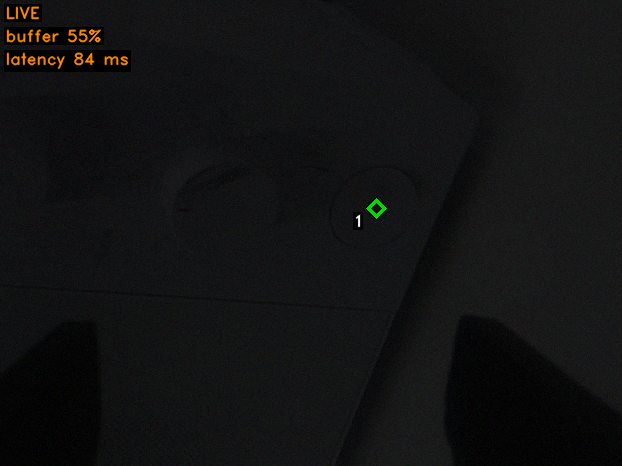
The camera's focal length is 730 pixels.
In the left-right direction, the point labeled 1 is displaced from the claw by 0.042 metres right.
